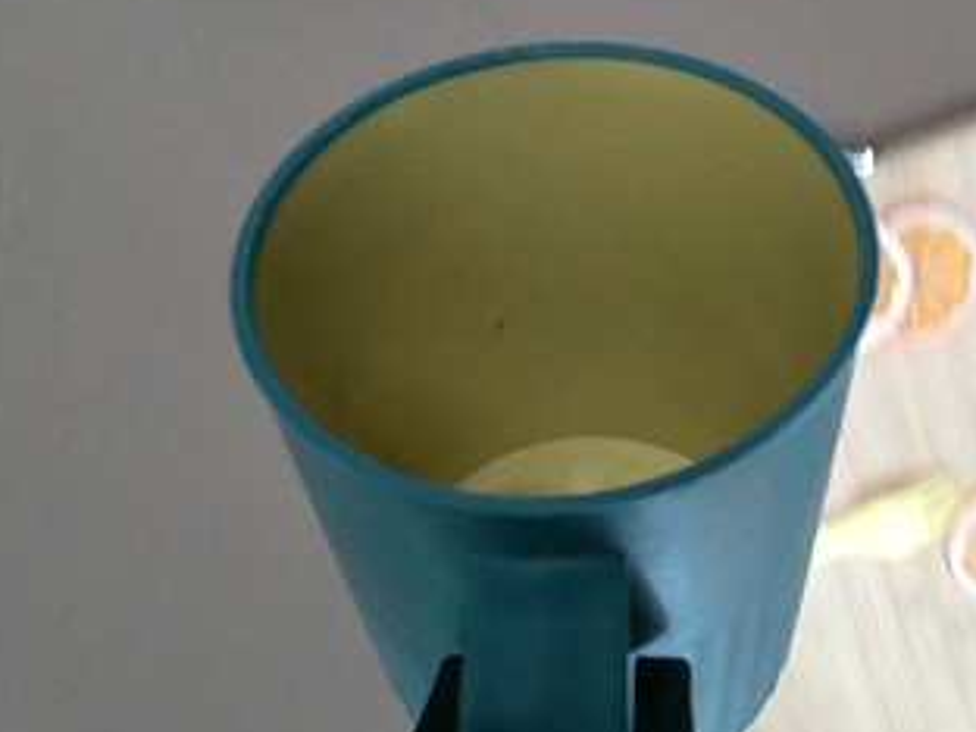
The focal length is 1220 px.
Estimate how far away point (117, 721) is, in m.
0.505
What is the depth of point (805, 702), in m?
0.551
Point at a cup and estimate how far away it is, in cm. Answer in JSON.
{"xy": [555, 289], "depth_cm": 21.5}
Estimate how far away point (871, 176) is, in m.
0.471
